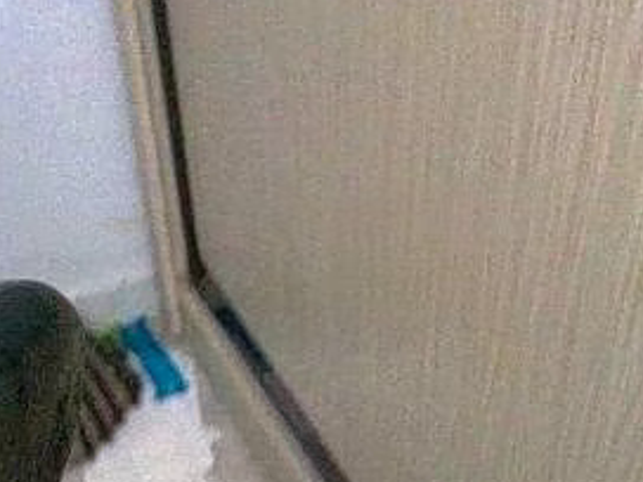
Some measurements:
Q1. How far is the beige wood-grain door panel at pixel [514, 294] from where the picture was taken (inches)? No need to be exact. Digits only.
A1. 21

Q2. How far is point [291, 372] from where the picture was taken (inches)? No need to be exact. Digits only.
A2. 37

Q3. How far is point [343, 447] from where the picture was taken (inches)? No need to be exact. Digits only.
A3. 34

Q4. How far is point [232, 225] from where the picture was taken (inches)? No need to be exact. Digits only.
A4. 39

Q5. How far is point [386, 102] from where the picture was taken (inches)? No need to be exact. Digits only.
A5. 24

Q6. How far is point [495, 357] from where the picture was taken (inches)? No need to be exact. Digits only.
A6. 22

